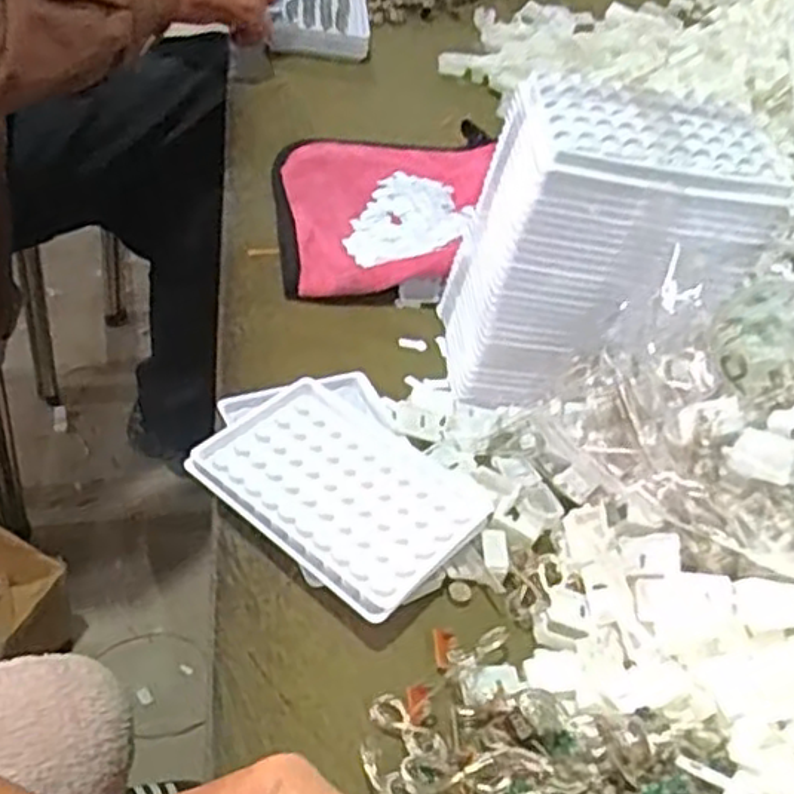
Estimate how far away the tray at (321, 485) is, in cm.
46.4
